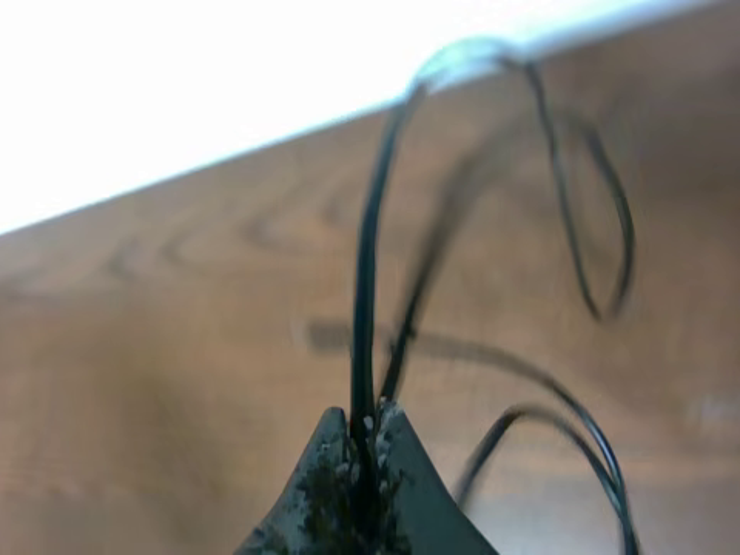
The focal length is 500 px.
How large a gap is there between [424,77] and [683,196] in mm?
236

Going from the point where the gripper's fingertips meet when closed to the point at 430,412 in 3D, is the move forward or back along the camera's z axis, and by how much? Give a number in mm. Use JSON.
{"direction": "forward", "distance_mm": 304}

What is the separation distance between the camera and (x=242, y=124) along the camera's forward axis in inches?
19.87

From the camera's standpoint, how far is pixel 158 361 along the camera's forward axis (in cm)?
52.6

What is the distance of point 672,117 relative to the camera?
38.4cm

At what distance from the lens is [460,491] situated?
0.37 meters

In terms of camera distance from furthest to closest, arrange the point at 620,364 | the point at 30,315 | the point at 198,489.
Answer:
the point at 30,315, the point at 198,489, the point at 620,364

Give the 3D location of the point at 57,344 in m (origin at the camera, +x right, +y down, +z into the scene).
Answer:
(-0.384, 0.082, 0.598)

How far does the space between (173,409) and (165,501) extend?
0.285 ft

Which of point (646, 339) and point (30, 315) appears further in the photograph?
point (30, 315)

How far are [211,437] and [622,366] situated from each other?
14.16 inches

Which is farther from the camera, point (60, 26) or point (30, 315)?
point (30, 315)

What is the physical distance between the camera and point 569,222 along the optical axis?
0.40 metres

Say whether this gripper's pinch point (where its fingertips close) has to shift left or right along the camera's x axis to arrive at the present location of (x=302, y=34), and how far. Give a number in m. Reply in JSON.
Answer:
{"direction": "left", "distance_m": 0.051}

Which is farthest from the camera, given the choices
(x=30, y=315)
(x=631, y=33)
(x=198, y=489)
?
(x=30, y=315)

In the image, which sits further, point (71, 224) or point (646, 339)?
point (71, 224)

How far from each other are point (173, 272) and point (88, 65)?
0.22m

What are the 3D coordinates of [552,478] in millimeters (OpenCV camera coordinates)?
(127, 140, 353)

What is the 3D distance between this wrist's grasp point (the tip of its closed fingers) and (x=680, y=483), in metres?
0.32

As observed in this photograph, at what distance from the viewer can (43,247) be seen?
0.66m

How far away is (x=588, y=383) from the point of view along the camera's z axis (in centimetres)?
36.0

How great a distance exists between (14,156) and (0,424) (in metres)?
0.33

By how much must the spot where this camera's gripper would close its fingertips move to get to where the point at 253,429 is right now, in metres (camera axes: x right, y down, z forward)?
(-0.104, 0.106, 0.363)

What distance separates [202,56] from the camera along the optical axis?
41.6cm

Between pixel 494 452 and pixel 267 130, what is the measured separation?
376mm

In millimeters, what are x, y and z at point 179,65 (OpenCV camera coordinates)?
(-164, -183, 423)

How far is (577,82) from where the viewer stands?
422 millimetres
